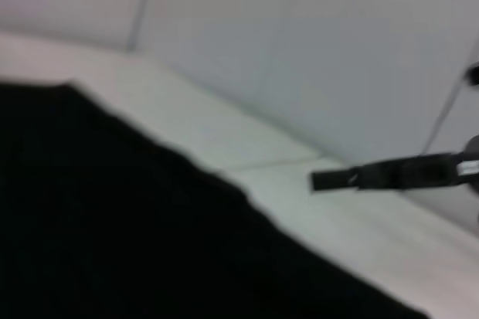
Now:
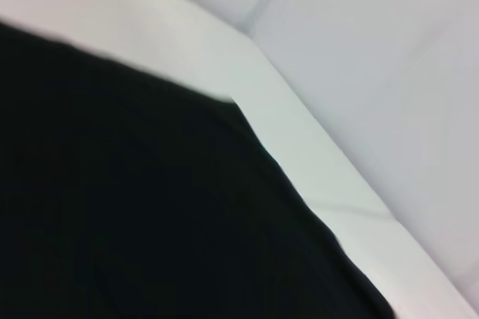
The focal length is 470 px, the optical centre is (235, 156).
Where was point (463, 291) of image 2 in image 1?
[411, 203]
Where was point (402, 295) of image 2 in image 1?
[347, 225]
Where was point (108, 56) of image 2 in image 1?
out of view
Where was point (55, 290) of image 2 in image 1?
out of view
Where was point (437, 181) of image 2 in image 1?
[348, 115]
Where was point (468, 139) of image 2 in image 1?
[357, 67]
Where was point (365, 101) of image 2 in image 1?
[258, 72]
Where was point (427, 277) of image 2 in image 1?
[371, 203]
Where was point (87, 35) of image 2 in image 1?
out of view
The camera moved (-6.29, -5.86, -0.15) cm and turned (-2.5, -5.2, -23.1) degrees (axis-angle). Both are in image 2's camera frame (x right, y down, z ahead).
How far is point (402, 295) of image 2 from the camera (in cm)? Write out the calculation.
Same point in image 1: (347, 225)
Lens distortion: small
With the camera's turn undone = (347, 225) rotated by (2.5, 5.2, 23.1) degrees = (358, 254)
Parallax in x = 358 - 402 = -44 px
Pixels from centre = 358 - 235 = 123 px
Depth = (focal length * move right - pixels from centre * move ahead) / parallax = (470 * (-6.29) - 123 * (-0.15)) / (-44) = (-2956.3 - (-18.45)) / (-44) = -2937.85 / (-44) = 66.8 cm
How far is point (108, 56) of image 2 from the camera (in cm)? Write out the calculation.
Same point in image 1: out of view, so can't triangulate
Depth ≈ 57.6 cm
